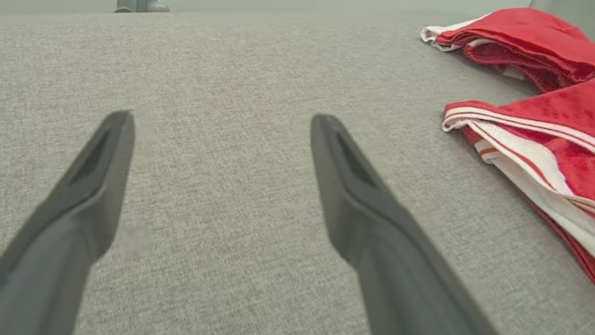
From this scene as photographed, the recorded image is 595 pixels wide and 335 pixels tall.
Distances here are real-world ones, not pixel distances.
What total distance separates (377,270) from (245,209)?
0.471ft

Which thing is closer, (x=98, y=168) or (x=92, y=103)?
(x=98, y=168)

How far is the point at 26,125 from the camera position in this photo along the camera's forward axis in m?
0.21

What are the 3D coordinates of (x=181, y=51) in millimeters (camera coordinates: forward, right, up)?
(319, -87, 88)

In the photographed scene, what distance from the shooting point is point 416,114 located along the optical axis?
0.33 metres

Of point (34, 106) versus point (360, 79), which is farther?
point (360, 79)

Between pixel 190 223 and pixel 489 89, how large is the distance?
1.000 feet

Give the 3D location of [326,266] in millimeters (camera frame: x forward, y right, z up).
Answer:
(211, 12, -44)

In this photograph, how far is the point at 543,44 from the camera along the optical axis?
15.56 inches

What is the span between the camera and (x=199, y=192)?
0.713ft

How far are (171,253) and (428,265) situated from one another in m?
0.14

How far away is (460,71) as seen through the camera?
41.7cm

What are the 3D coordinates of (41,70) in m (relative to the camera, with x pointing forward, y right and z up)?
(0.255, -0.164, 0.061)

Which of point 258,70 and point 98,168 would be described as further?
point 258,70

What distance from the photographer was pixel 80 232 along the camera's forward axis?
7.2 cm

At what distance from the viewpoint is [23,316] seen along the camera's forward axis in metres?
0.06

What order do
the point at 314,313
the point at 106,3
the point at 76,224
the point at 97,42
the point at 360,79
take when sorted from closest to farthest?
the point at 76,224 → the point at 314,313 → the point at 97,42 → the point at 360,79 → the point at 106,3

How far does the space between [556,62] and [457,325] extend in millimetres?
383

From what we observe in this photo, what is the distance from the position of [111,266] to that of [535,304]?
19.6 centimetres

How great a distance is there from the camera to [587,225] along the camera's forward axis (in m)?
0.27

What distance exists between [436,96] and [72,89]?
270 millimetres

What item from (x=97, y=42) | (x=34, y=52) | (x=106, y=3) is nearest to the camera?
(x=34, y=52)

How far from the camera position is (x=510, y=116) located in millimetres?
316
